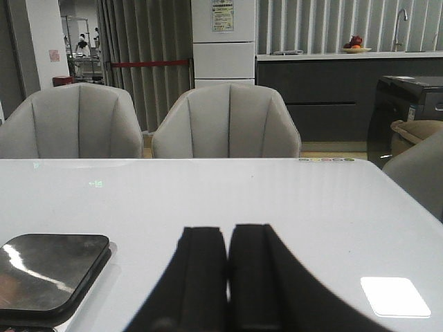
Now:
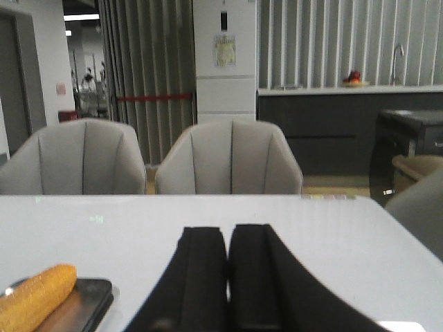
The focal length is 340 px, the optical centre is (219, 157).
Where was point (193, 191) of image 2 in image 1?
[190, 155]
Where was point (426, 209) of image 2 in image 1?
[423, 170]
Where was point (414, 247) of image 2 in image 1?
[410, 206]
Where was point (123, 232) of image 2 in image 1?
[120, 194]
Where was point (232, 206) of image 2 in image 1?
[229, 169]
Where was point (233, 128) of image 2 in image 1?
[231, 93]
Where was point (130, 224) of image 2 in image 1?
[127, 186]
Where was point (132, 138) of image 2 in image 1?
[128, 102]
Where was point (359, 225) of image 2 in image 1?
[356, 186]
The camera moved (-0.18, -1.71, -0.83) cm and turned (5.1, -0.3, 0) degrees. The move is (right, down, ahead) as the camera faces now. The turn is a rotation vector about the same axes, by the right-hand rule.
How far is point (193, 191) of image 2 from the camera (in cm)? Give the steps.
Match in image 1: (190, 155)
Lens distortion: small
Corrected for the turn = (190, 155) rotated by (-5.1, 0.3, 0) degrees = (192, 185)
Disparity in y = 185 - 191 = -6 px, too small to triangulate
Estimated depth ~ 116.9 cm
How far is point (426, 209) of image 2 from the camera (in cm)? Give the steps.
Match in image 1: (423, 170)
Lens distortion: small
Corrected for the turn = (423, 170) rotated by (-5.1, 0.3, 0) degrees = (427, 201)
Disparity in y = 201 - 209 = -8 px, too small to triangulate
Estimated depth ~ 74.2 cm
